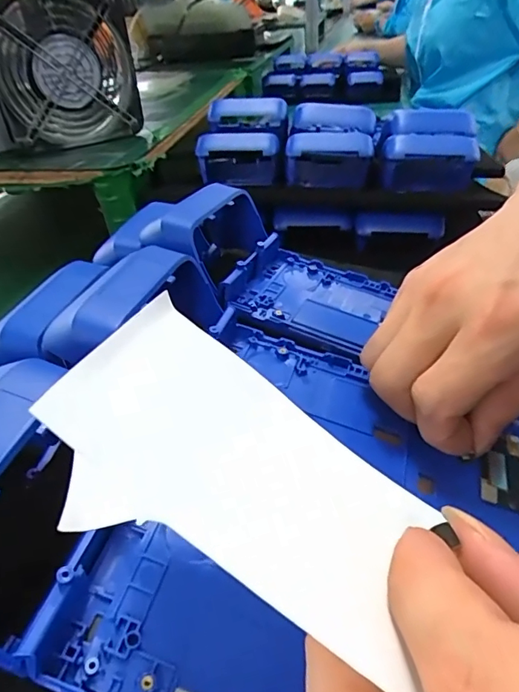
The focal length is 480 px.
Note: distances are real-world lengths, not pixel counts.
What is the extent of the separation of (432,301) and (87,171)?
1.312 feet

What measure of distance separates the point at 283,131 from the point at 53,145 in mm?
260

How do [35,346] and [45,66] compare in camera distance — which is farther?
[45,66]

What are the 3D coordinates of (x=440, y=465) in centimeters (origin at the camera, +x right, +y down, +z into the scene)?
(8.0, 5.3, 21.9)

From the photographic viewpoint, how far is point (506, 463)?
0.225 m

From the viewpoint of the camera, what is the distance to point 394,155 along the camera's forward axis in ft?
1.410

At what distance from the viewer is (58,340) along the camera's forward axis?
0.660ft

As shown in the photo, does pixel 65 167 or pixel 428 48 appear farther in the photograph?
pixel 428 48

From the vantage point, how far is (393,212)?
0.463 m

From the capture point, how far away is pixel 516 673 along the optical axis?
74 millimetres

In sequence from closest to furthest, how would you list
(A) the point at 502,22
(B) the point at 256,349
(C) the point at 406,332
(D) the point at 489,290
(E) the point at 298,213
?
(D) the point at 489,290 < (C) the point at 406,332 < (B) the point at 256,349 < (E) the point at 298,213 < (A) the point at 502,22

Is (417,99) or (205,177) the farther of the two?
(417,99)

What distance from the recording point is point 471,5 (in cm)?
97.6

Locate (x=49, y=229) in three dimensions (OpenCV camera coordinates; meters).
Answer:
(-0.292, -0.162, 0.654)

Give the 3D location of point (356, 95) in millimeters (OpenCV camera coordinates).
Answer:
(230, -599, 1132)

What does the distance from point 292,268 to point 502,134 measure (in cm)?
109.4

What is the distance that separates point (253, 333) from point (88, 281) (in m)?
0.093

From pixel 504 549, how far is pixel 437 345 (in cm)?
10.3

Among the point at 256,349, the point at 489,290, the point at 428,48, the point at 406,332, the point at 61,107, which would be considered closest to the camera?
the point at 489,290

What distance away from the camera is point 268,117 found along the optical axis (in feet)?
1.607

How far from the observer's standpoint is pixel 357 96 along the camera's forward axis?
113.7 centimetres

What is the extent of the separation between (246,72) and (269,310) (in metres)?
0.855

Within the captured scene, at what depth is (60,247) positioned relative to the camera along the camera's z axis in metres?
0.687
